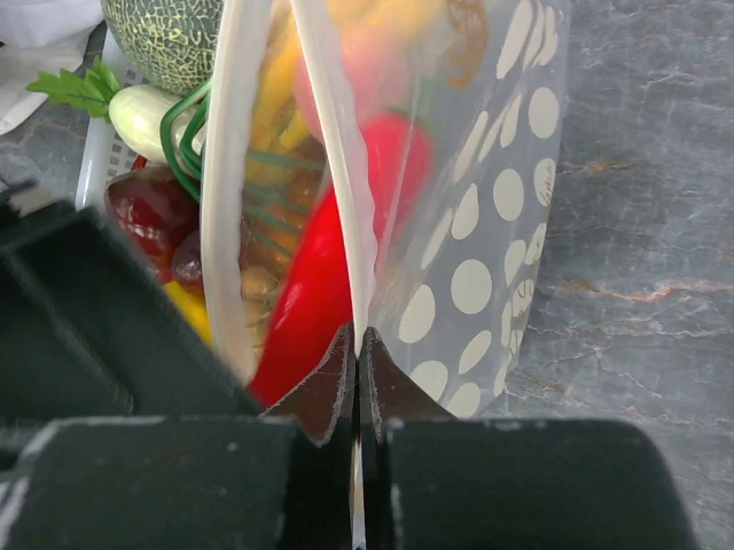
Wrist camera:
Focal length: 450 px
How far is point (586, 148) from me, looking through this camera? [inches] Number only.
14.5
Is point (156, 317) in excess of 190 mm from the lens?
No.
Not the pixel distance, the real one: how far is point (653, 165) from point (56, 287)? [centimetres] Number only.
40.4
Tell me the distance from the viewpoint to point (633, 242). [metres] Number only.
0.360
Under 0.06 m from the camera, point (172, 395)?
No.
